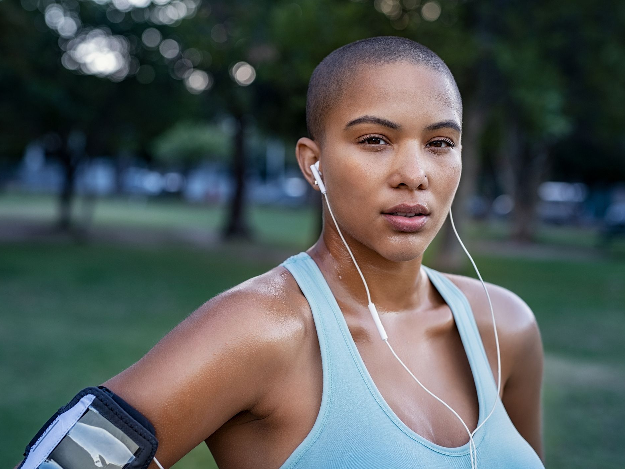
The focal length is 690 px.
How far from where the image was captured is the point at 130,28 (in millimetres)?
20106

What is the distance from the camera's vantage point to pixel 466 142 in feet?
49.4

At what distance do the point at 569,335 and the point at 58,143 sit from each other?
1849 centimetres

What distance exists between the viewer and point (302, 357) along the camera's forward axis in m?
1.55

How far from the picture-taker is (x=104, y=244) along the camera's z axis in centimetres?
2013

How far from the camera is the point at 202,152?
60231 mm

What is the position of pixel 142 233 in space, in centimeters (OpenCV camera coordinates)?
(-583, -2, 2354)

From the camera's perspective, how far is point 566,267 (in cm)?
1760

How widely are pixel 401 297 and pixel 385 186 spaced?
0.37 m

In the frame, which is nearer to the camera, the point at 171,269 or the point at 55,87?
the point at 171,269

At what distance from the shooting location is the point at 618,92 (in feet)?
51.2

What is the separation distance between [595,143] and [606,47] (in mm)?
16341

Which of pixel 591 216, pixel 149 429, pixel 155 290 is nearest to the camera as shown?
pixel 149 429

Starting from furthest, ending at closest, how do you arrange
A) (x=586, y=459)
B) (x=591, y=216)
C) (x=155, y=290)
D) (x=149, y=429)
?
(x=591, y=216) → (x=155, y=290) → (x=586, y=459) → (x=149, y=429)

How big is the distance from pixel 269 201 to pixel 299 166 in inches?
1936

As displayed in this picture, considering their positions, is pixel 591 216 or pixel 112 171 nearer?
pixel 591 216

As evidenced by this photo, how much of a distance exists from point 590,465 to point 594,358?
3.52 meters

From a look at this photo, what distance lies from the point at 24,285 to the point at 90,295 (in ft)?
5.35

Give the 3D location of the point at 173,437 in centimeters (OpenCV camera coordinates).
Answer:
(-28, 41, 139)

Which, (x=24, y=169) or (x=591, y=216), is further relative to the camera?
(x=24, y=169)

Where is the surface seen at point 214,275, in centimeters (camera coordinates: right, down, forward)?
(-202, 84, 1410)

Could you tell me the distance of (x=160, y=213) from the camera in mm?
36565

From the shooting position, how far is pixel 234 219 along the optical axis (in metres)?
22.8
